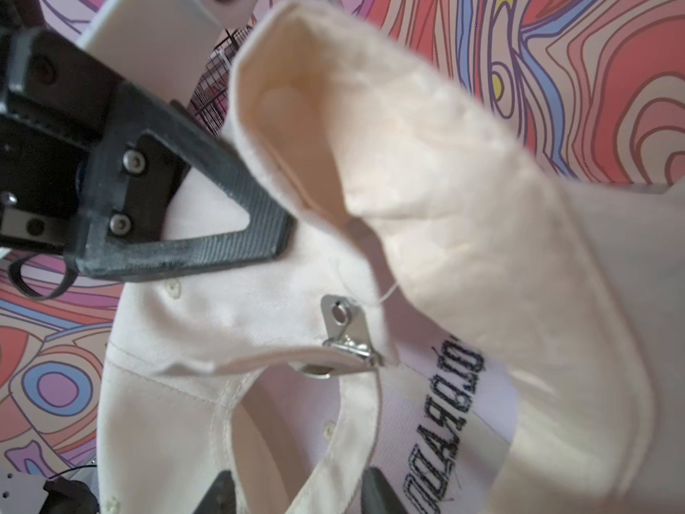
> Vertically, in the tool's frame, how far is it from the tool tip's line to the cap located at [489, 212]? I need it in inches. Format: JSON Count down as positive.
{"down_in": -2.9}
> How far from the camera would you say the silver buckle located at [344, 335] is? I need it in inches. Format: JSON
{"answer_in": 4.1}
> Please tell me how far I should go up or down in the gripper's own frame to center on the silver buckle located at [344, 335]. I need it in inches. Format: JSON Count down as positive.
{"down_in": -1.2}
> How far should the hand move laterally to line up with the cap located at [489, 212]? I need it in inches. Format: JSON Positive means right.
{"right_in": 1.2}
